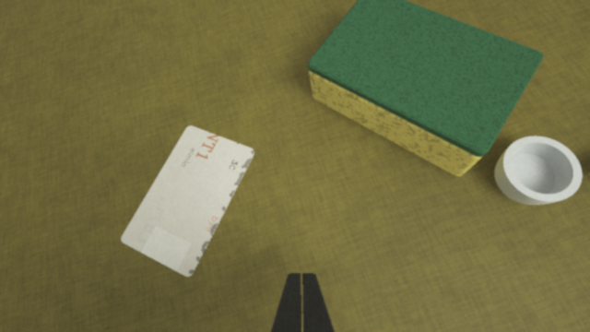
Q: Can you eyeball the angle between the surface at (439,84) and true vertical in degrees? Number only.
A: 90
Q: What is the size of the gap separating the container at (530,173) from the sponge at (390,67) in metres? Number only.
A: 0.01
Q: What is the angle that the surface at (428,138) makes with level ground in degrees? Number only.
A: 88
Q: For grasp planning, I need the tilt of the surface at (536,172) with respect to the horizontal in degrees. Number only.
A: 0
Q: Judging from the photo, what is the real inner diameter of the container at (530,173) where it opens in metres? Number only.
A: 0.03
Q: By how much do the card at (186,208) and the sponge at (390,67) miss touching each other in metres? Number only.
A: 0.05
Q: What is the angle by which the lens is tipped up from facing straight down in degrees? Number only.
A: 22
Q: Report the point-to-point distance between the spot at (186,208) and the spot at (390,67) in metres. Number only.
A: 0.15
